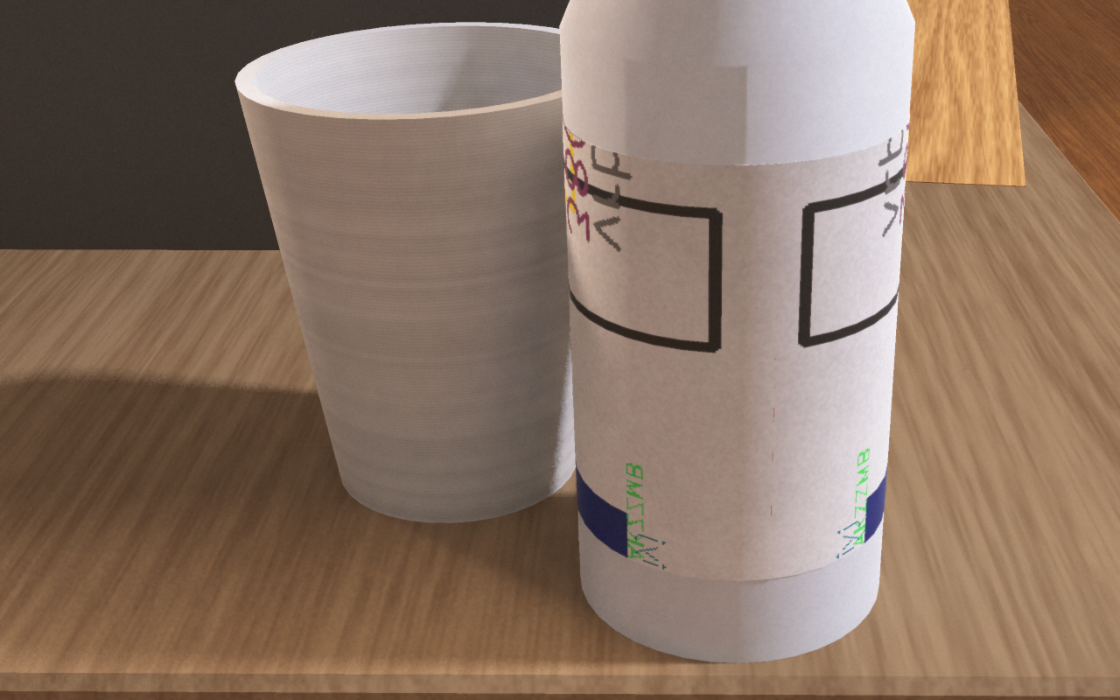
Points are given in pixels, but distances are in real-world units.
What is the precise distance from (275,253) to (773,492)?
21.3 cm

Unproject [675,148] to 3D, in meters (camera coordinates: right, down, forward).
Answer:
(0.015, -0.026, 0.193)

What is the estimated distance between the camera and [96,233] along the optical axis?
39.7cm

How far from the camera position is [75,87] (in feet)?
1.245

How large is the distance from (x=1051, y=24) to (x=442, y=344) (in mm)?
4487

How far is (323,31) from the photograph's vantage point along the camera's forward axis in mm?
366

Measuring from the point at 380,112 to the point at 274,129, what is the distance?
0.162ft

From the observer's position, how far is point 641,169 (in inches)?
7.73

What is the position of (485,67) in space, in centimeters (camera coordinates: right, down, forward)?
(-1.4, -5.4, 28.1)

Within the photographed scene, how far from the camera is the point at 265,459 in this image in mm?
289

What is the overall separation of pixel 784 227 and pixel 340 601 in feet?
0.329

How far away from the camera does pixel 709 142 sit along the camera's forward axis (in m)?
0.191

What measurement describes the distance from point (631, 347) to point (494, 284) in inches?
1.55

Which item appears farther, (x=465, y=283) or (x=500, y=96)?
(x=500, y=96)

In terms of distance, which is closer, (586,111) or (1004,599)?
(586,111)

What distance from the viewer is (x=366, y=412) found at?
0.841ft

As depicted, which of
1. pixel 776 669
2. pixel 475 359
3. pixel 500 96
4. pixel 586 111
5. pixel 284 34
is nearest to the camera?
pixel 586 111

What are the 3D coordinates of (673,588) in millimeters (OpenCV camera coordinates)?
(17, 36, 222)

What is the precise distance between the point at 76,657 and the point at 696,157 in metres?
0.126

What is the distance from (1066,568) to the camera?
24.5 centimetres

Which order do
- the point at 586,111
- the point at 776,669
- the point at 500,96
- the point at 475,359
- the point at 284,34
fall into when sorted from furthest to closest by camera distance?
the point at 284,34 > the point at 500,96 > the point at 475,359 > the point at 776,669 > the point at 586,111

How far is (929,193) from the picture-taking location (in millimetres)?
414
